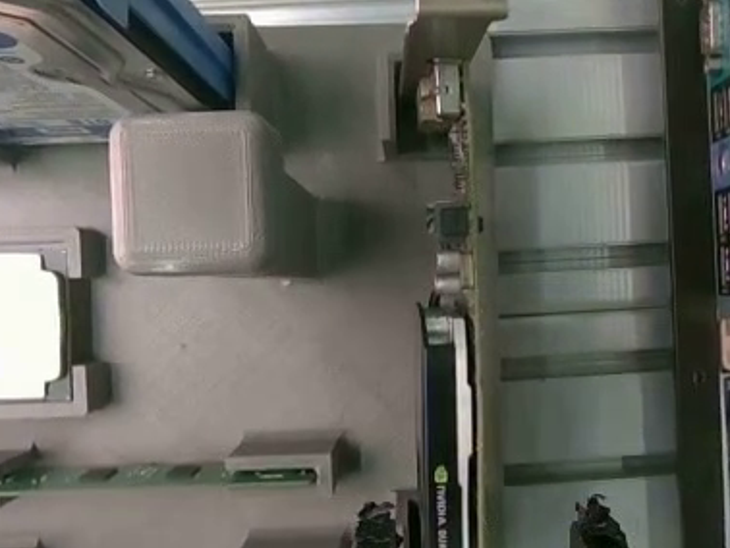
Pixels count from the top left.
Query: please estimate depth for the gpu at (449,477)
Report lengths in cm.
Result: 19.8
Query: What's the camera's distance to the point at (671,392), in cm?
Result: 27.2
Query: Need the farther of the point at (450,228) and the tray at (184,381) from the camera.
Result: tray at (184,381)
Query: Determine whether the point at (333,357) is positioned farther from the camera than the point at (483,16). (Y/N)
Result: Y
